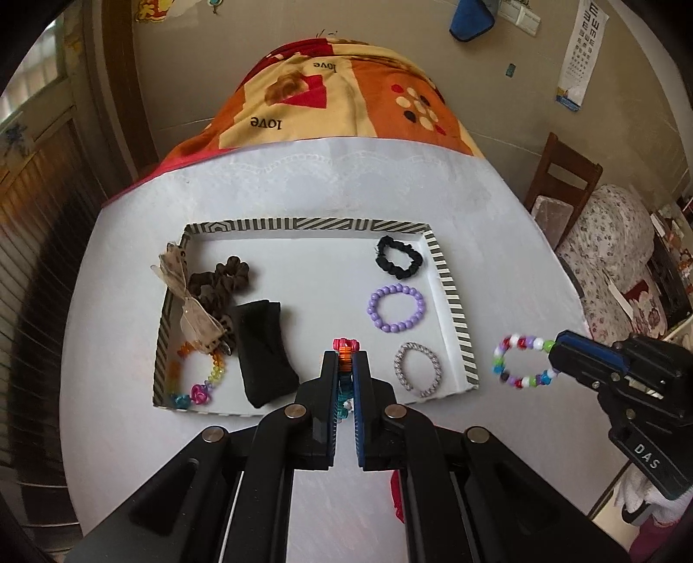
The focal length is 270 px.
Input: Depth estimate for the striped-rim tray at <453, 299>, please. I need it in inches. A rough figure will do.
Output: I'd say 12 in.
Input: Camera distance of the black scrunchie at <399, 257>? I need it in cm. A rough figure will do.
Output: It's about 35 cm away.
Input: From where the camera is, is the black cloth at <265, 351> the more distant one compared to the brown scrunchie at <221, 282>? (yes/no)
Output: no
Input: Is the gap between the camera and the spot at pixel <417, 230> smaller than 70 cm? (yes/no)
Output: yes
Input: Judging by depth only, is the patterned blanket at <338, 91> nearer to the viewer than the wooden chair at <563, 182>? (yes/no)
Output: yes
